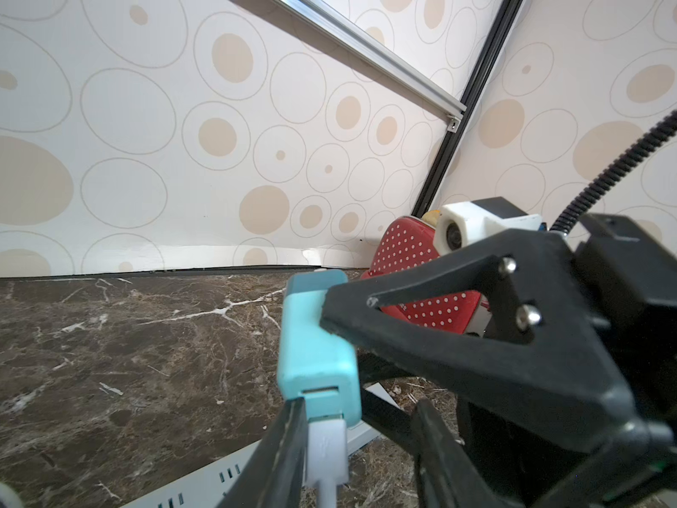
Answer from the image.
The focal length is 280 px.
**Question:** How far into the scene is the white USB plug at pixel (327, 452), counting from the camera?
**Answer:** 3.6 in

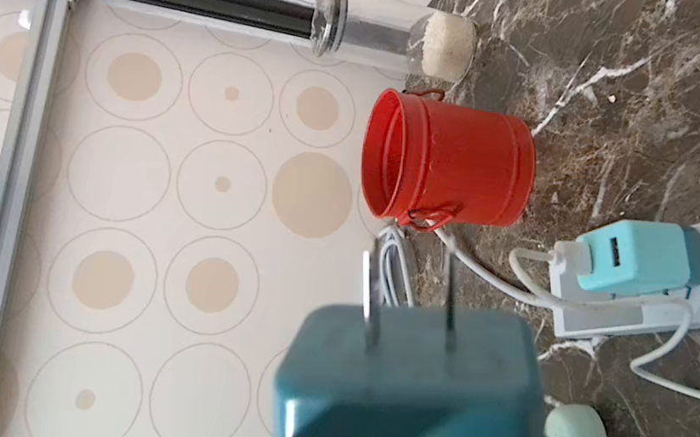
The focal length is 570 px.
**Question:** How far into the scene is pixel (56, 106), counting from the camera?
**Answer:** 26.4 in

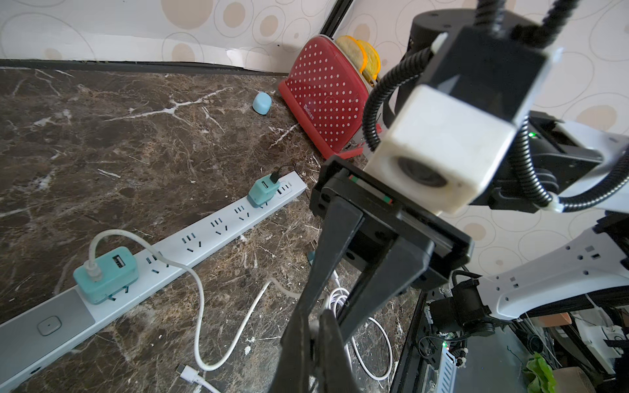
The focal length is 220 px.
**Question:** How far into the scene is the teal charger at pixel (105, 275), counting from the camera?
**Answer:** 7.7 in

